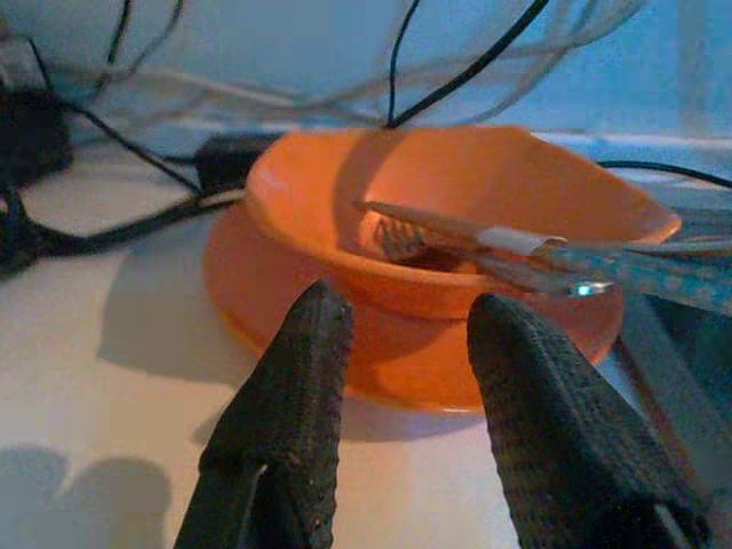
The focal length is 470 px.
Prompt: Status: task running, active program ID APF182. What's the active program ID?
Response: APF182

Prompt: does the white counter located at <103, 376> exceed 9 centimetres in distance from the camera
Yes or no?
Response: Yes.

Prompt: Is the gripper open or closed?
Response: It's open

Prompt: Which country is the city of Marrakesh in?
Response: Marrakesh is in Morocco.

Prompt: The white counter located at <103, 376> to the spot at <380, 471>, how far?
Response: ~12.0 centimetres.

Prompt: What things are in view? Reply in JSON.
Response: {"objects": ["orange bowl", "orange plate", "fork", "cables", "black gripper fingers"]}

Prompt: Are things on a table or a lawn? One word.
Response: Table

